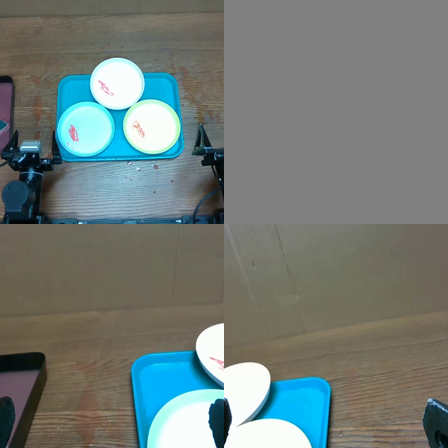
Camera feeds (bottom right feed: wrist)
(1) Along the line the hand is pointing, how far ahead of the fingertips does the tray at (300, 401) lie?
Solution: Approx. 21.0 centimeters.
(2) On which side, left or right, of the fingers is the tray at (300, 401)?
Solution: Left.
